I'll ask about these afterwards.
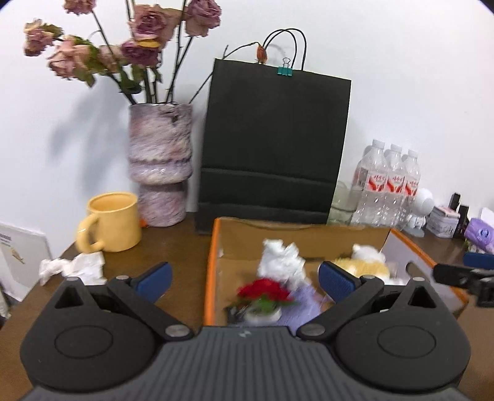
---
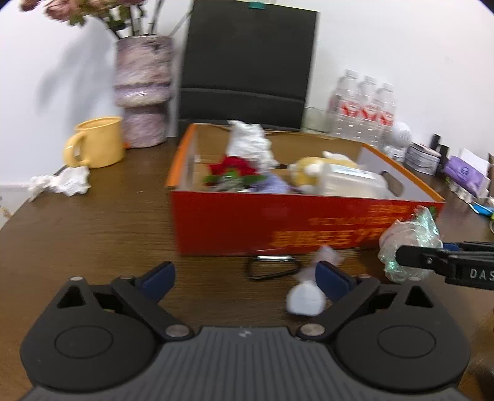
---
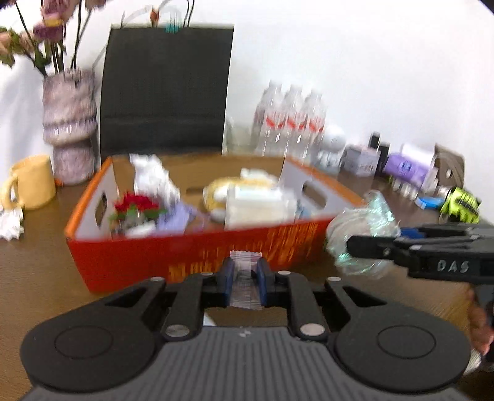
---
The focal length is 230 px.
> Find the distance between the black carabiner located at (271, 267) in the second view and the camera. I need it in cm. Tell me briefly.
21.0 centimeters or so.
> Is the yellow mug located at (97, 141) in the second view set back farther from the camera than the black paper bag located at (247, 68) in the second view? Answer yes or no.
no
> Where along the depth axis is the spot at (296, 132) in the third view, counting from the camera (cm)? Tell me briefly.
Roughly 57.6 centimeters.
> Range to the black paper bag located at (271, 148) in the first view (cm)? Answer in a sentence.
It's about 39.9 centimeters away.
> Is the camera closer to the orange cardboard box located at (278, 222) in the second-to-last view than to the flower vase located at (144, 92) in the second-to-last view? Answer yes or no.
yes
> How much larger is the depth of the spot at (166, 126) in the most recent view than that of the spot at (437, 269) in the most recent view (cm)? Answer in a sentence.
That's about 30.6 centimeters.
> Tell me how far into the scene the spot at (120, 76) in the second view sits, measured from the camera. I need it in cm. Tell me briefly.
Looks like 35.2 centimeters.
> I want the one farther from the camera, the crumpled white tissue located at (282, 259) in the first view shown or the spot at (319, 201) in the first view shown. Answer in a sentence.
I think the spot at (319, 201) in the first view shown.
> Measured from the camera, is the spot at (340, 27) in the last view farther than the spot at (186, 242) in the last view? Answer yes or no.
yes
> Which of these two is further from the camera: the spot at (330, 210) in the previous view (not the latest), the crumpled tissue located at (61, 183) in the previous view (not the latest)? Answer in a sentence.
The crumpled tissue located at (61, 183) in the previous view (not the latest) is further away.
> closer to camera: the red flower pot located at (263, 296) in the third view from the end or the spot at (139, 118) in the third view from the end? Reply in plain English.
Should be the red flower pot located at (263, 296) in the third view from the end.
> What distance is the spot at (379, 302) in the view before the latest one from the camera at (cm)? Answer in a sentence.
The depth is 8.0 centimeters.
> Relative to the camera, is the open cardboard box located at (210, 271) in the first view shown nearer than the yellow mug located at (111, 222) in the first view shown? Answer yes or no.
yes
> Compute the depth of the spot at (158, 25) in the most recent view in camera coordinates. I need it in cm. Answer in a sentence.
It's about 32.2 centimeters away.
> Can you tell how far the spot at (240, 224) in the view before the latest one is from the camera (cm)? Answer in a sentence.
Its depth is about 19.2 centimeters.
